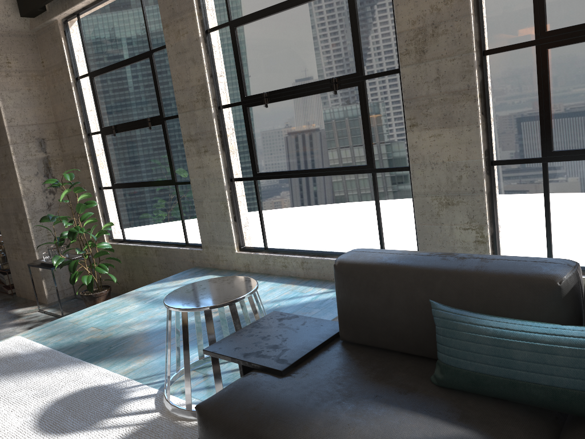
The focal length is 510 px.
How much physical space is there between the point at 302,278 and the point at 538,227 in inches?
70.7

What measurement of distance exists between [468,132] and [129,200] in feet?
12.6

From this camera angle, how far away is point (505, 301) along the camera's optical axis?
57.3 inches

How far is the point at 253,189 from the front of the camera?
169 inches

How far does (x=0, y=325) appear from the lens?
548 centimetres

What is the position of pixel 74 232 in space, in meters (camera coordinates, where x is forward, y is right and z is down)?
(5.00, -2.15, 0.13)

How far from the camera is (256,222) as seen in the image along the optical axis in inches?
172

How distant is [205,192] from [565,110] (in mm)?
2956

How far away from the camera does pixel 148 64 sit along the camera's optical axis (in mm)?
4817

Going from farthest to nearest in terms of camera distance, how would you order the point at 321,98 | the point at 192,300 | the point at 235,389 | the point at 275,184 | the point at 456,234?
the point at 275,184 → the point at 321,98 → the point at 456,234 → the point at 192,300 → the point at 235,389

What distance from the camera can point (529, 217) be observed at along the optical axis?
291 centimetres

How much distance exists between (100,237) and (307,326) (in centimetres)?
463

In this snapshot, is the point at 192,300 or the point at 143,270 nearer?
the point at 192,300

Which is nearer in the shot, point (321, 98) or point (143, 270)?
point (321, 98)

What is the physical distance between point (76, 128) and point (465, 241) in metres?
4.59

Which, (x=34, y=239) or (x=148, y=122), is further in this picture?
(x=34, y=239)

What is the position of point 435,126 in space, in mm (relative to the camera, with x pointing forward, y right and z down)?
(3069, 863, -566)

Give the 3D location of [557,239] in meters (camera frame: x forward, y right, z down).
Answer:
(2.84, 1.49, 0.11)

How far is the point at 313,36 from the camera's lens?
356 cm

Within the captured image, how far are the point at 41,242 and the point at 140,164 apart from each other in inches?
69.2

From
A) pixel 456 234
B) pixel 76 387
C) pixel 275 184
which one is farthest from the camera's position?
pixel 275 184

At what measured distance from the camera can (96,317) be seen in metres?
3.81

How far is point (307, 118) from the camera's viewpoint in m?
3.76
